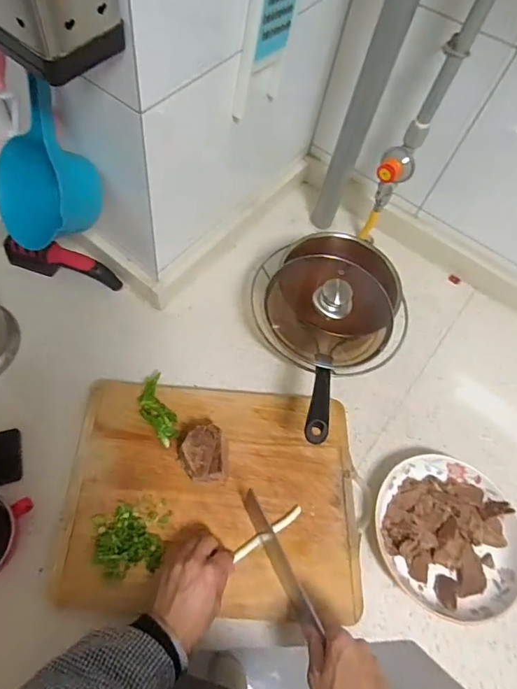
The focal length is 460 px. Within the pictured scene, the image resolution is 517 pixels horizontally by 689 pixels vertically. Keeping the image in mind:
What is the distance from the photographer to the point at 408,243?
1.044 metres

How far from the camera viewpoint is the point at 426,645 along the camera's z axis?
63.0 centimetres

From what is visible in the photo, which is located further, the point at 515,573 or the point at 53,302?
the point at 53,302

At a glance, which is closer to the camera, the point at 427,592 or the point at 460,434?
the point at 427,592

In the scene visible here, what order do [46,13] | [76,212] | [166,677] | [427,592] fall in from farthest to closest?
[427,592], [76,212], [166,677], [46,13]

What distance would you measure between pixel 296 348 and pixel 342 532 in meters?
0.263

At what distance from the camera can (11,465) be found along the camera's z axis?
0.652 metres

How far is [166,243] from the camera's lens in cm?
73.7

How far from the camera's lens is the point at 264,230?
2.927 ft

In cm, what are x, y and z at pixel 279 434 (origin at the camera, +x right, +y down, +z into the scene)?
(2.9, 13.2, 70.7)

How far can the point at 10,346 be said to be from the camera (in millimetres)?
720

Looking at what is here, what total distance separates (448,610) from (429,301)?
485 millimetres

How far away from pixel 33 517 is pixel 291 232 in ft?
2.239

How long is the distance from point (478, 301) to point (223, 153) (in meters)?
0.551

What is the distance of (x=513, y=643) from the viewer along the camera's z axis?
0.652 metres

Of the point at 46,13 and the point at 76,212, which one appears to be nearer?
the point at 46,13

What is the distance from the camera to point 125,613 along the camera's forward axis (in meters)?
0.584

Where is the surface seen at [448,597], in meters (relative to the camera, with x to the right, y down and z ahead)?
(0.240, 0.321, 0.642)

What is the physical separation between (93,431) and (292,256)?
1.343 ft

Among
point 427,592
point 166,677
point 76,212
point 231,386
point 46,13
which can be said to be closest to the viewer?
point 46,13

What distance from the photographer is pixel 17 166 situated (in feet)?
1.899

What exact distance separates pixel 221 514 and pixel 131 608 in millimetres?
156

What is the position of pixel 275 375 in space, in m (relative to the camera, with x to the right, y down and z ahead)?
(0.025, 0.047, 0.761)
